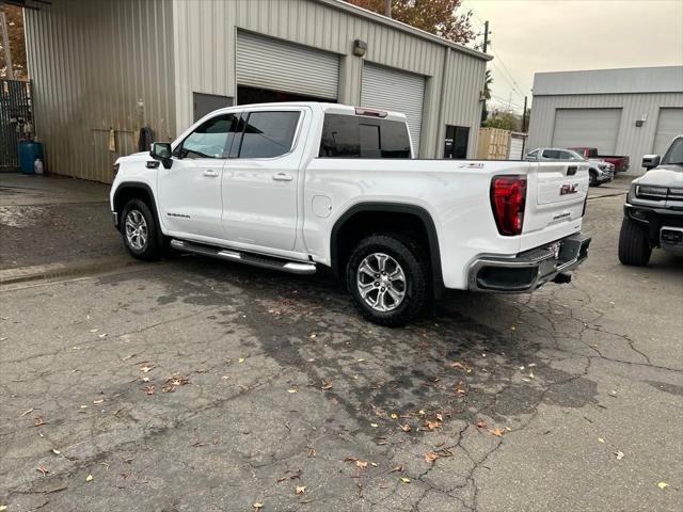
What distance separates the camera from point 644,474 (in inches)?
112

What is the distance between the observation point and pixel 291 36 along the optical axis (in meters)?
12.5

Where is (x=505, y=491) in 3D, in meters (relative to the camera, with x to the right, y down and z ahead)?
(0.82, 1.18, 2.67)

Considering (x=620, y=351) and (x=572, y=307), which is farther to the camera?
(x=572, y=307)

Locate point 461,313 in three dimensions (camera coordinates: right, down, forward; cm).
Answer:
(121, 58, 536)

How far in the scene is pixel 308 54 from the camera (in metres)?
13.3

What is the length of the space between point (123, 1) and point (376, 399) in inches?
439

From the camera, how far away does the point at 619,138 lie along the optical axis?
32562 millimetres

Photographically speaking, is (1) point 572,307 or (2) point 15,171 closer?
(1) point 572,307

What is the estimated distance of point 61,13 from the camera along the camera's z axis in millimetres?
13188

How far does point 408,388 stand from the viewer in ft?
12.2

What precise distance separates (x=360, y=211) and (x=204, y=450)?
2481 millimetres

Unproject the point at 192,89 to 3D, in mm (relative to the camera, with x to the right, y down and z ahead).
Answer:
(-3013, -3380, 10758)

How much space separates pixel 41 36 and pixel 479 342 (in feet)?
47.6

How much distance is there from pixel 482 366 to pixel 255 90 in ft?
37.9

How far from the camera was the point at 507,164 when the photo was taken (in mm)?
3881

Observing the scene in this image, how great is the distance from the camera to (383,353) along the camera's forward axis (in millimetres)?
4273

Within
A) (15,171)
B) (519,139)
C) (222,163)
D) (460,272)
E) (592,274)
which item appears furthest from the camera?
(519,139)

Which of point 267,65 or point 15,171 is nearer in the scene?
point 267,65

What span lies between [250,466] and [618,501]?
1.85 meters

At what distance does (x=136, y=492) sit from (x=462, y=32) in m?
35.1

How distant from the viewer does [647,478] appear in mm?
2809

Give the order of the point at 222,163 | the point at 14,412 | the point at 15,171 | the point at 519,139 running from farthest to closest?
the point at 519,139 > the point at 15,171 > the point at 222,163 > the point at 14,412
